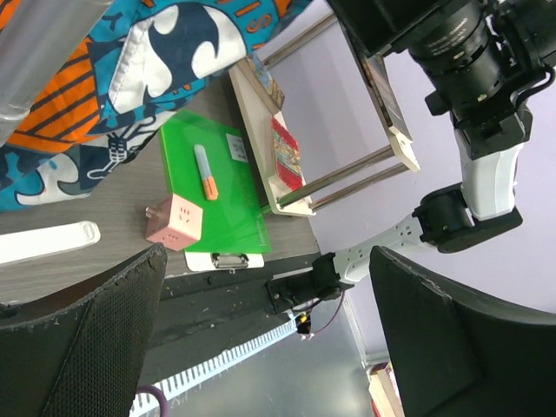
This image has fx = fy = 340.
Question: Which has the larger depth value, the spot at pixel (72, 327) or the spot at pixel (322, 287)? Answer in JSON.
Answer: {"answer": "spot at pixel (322, 287)"}

Question: farther from camera: the spot at pixel (508, 127) than the spot at pixel (100, 115)? Answer in JSON.
Answer: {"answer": true}

Question: Which is closer: the spot at pixel (110, 306), the spot at pixel (521, 65)? Answer in JSON.
Answer: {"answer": "spot at pixel (110, 306)"}

Question: I need to know if the spot at pixel (212, 41) is closer than 52 centimetres to the camera. Answer in JSON.
Answer: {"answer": true}

Question: what is distance between the spot at pixel (322, 287) and the spot at pixel (100, 115)
Measure in cm. Answer in JSON.
Answer: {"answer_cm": 55.1}

Question: Distance from the spot at pixel (521, 65) to the spot at pixel (212, 41), in cm? Answer in JSON.
Answer: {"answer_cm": 25.6}

